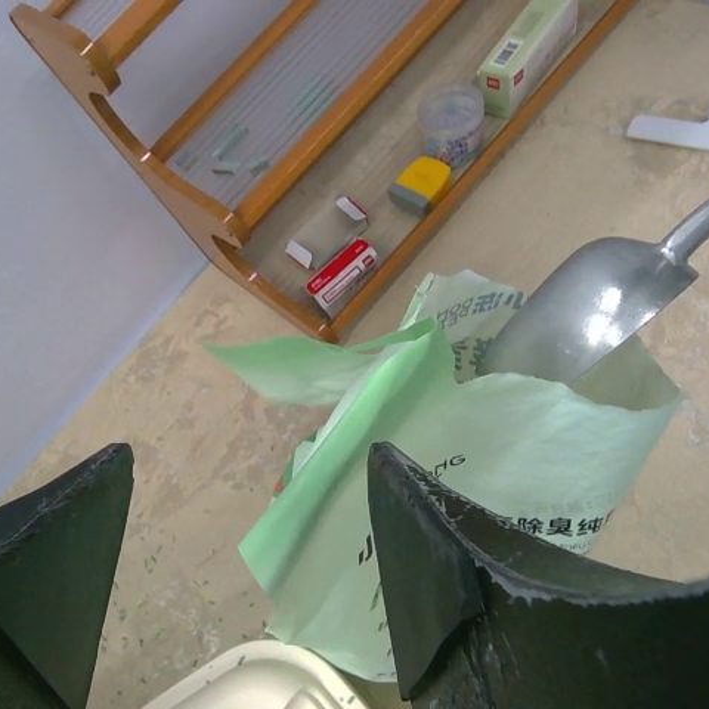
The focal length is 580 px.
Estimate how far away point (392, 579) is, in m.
0.120
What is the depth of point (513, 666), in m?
0.062
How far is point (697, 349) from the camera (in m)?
0.421
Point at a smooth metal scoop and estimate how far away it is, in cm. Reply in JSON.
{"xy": [616, 281], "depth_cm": 22.5}
